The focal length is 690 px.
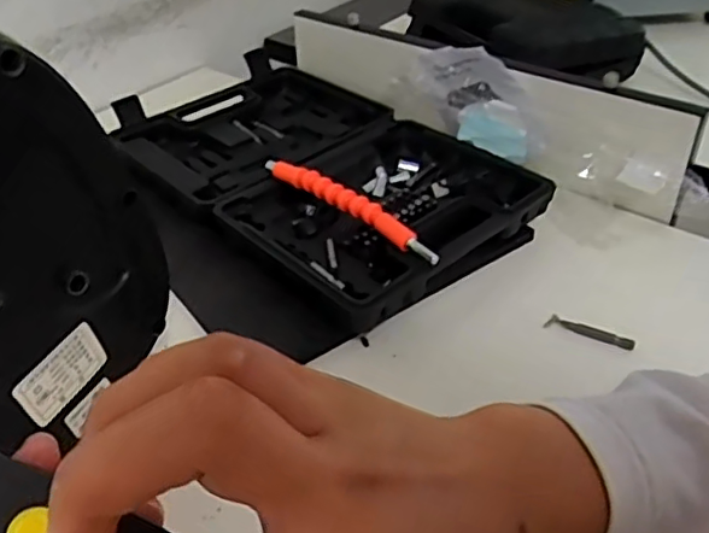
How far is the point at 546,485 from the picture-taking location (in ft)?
0.690

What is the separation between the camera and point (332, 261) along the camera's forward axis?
18.43 inches

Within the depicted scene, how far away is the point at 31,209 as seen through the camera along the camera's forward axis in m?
0.317

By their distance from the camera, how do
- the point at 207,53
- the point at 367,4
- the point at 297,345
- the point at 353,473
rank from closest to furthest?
the point at 353,473 → the point at 297,345 → the point at 207,53 → the point at 367,4

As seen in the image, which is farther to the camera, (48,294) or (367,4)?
(367,4)

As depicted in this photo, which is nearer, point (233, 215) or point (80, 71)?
point (233, 215)

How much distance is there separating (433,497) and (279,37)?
2.529ft

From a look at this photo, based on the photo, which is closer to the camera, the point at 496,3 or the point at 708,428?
the point at 708,428

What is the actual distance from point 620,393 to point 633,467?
0.123ft

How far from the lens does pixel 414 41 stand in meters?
0.616

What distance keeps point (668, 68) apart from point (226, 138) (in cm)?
45.3

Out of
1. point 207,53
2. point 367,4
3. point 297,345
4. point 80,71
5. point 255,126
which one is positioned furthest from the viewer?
point 367,4

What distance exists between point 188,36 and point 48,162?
52.2 centimetres

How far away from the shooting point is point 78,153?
0.331 meters

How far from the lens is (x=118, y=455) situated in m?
0.129

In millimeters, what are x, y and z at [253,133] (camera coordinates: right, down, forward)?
(-94, -124, 642)

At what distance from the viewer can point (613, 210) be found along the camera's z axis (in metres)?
0.552

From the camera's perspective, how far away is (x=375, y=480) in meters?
0.167

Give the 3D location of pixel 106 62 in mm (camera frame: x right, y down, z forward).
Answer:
(-265, -219, 736)

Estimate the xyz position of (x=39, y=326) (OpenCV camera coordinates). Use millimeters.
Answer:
(-156, 29, 343)

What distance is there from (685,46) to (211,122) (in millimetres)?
594

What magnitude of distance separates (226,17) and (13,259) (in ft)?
1.925

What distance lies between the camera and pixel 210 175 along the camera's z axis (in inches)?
23.33
